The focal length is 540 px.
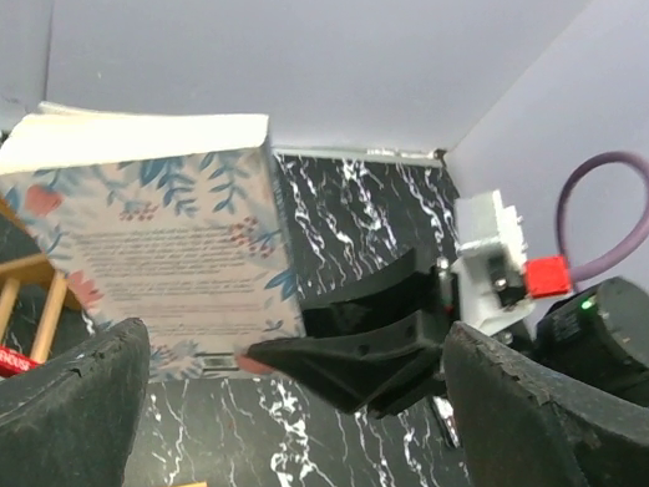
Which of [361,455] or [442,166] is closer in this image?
[361,455]

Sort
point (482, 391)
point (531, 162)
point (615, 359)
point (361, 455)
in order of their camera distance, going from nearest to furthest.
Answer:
point (482, 391) → point (615, 359) → point (361, 455) → point (531, 162)

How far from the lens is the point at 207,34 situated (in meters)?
0.734

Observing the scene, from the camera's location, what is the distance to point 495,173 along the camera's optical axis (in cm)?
106.7

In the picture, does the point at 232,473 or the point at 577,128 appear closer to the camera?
the point at 232,473

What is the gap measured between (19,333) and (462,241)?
51.8cm

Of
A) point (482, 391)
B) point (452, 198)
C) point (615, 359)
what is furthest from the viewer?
point (452, 198)

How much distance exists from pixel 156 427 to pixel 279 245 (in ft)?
1.342

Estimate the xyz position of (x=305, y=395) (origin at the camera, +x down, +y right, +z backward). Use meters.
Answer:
(0.198, -0.025, -0.692)

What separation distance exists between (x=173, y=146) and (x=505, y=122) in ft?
3.065

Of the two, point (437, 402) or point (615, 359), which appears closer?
point (615, 359)

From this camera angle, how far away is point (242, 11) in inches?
28.50

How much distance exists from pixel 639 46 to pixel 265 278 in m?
0.812

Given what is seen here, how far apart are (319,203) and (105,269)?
0.639m

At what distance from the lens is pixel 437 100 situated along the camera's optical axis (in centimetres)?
101.0

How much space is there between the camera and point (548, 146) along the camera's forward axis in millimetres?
967

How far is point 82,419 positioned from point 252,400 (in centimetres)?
57.8

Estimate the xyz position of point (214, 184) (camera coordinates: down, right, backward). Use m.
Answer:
(-0.026, -0.049, -0.242)

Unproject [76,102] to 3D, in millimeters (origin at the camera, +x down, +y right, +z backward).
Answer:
(-198, -349, -748)

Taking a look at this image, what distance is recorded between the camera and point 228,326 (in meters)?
0.326

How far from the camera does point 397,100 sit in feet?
3.197

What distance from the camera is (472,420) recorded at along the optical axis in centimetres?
12.5

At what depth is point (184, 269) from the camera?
0.282 m
